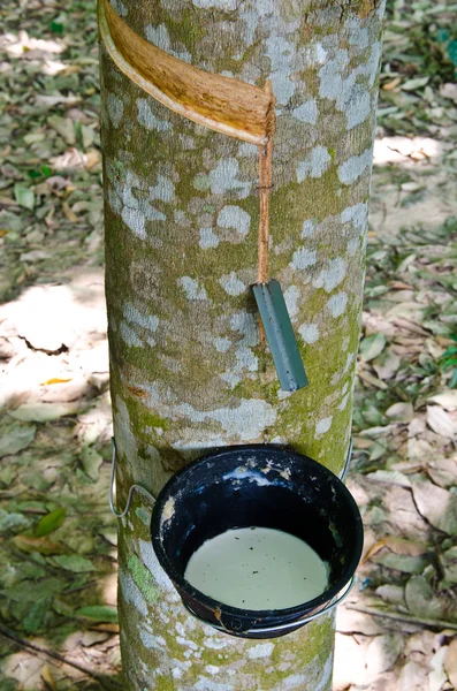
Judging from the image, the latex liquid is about 9.7 cm long.
